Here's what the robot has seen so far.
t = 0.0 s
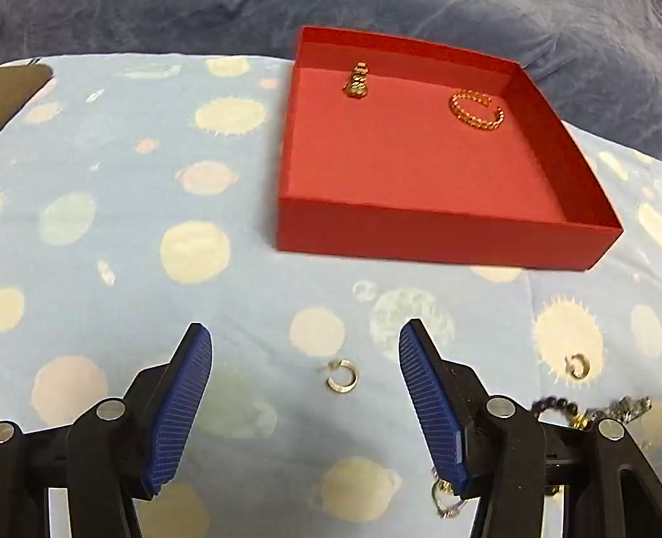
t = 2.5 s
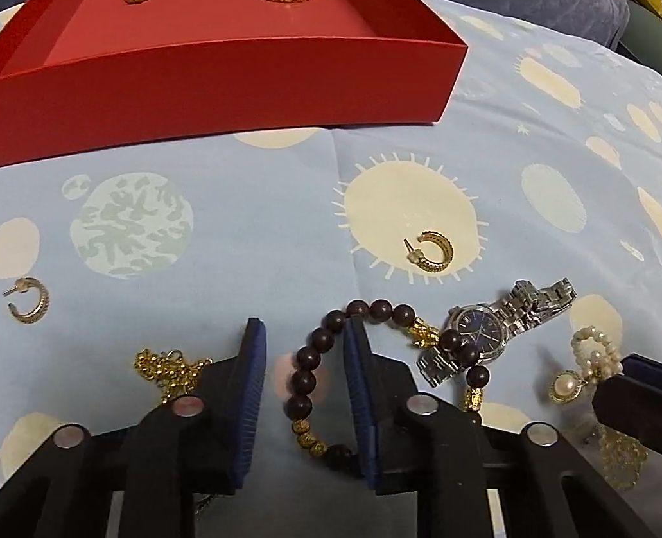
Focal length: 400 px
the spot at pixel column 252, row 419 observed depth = 8.8cm
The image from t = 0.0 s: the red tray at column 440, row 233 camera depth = 22.6cm
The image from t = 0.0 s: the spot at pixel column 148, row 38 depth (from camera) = 69.6cm
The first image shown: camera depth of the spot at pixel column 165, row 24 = 67.7cm
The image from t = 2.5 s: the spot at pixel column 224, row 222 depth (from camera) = 15.0cm
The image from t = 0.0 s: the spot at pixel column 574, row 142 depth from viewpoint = 27.8cm
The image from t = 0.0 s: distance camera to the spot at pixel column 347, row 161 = 29.7cm
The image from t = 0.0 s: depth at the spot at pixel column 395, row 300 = 23.4cm
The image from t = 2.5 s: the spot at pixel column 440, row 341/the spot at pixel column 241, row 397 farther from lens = The spot at pixel column 440, row 341
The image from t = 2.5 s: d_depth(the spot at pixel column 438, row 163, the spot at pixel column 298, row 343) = 5.7cm
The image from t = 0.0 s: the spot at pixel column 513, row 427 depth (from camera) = 7.2cm
